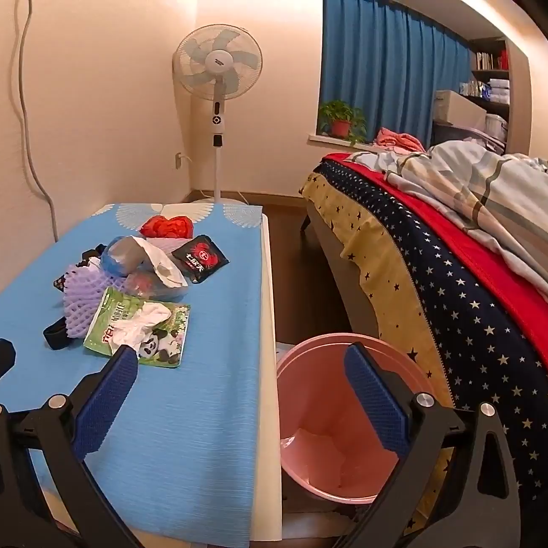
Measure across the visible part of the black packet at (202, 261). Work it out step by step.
Physical size ≈ 6.7 cm
Endpoints: (188, 242), (211, 274)
Apparent size = √((211 − 188)² + (274 − 242)²) = 39 px
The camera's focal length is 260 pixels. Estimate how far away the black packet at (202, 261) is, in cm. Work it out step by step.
Depth = focal length × physical size / apparent size = 260 × 6.7 / 39 = 44.7 cm
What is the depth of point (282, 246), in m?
1.247
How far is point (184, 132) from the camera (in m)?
1.334
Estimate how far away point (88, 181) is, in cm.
57.2
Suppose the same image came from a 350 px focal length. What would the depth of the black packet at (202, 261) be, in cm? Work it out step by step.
Depth = focal length × physical size / apparent size = 350 × 6.7 / 39 = 60.1 cm
